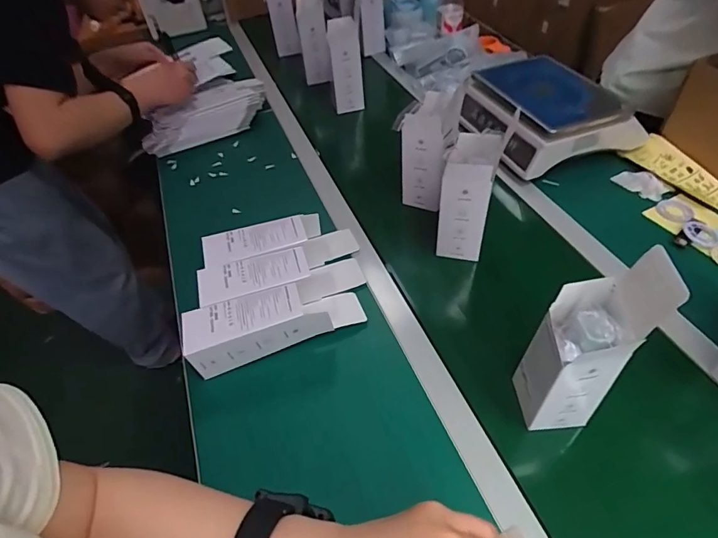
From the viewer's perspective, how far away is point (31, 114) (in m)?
0.82

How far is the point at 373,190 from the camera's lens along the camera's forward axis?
1108 mm

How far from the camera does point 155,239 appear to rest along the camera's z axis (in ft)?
4.86

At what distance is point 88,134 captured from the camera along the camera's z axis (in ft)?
2.92

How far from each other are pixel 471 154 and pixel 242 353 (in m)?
0.43

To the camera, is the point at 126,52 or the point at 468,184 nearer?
the point at 468,184

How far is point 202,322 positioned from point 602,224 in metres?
0.70

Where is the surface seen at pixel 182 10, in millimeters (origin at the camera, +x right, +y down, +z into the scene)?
(-572, -837, 1427)

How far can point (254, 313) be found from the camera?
1.943 feet

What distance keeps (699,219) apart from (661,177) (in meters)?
0.13

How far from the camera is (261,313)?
0.59 m

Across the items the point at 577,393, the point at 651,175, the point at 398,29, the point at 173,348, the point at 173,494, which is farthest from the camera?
the point at 173,348

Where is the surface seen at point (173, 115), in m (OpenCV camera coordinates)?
(-0.431, -0.357, 1.023)

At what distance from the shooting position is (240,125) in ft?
3.42

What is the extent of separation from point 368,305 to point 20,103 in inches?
28.46

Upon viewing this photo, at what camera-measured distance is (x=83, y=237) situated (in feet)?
3.44

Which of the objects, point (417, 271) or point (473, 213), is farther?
point (417, 271)

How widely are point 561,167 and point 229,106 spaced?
756 mm

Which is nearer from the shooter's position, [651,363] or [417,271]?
[651,363]

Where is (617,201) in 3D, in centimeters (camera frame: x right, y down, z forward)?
(47.8, -12.5, 81.5)

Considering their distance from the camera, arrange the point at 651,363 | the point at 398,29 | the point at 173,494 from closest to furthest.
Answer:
the point at 173,494, the point at 651,363, the point at 398,29

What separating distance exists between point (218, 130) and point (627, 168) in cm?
88.9

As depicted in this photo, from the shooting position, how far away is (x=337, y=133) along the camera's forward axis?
1.21 meters
